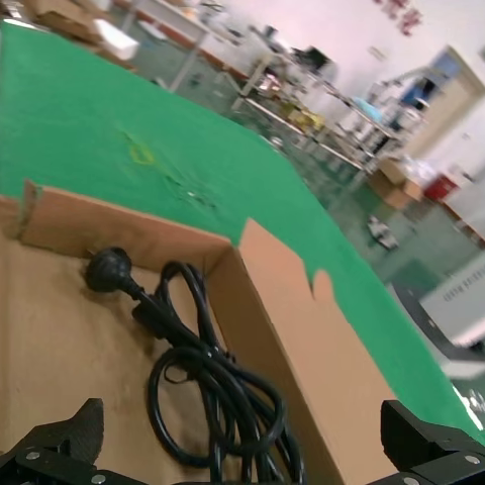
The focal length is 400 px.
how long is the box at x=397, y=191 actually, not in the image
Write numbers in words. sixty centimetres
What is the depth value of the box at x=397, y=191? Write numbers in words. five hundred three centimetres
